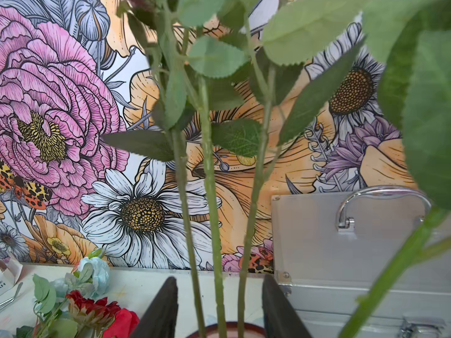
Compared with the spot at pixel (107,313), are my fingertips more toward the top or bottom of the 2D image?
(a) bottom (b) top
b
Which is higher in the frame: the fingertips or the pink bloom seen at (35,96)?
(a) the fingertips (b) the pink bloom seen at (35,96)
b
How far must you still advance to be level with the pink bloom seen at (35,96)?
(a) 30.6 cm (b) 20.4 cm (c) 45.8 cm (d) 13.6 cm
a
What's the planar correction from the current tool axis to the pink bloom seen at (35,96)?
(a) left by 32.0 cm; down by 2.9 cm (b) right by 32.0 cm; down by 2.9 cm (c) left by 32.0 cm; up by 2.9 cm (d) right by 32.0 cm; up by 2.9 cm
c
